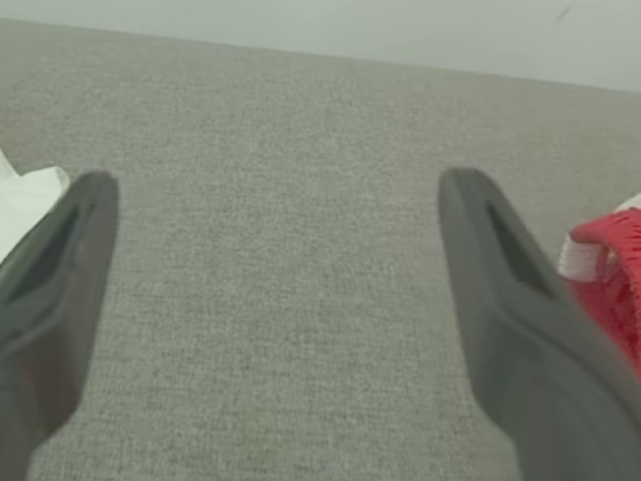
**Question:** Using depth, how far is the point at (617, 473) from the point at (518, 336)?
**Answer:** about 2 cm

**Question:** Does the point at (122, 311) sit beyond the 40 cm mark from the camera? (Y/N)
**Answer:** N

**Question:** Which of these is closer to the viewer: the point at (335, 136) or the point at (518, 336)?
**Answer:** the point at (518, 336)

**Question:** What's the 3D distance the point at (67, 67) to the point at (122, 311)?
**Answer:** about 20 cm

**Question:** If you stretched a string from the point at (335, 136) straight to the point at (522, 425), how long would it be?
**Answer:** about 30 cm

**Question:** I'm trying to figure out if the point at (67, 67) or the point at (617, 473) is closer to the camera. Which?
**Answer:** the point at (617, 473)

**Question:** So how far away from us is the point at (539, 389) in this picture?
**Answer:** about 8 cm

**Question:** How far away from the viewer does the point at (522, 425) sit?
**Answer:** about 8 cm

